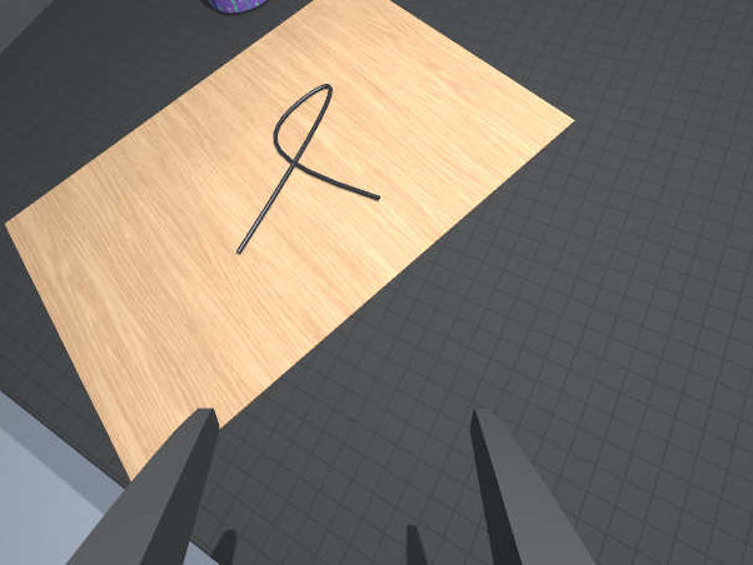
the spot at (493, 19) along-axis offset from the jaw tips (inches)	15
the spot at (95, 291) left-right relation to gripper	left
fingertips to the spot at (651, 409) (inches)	9
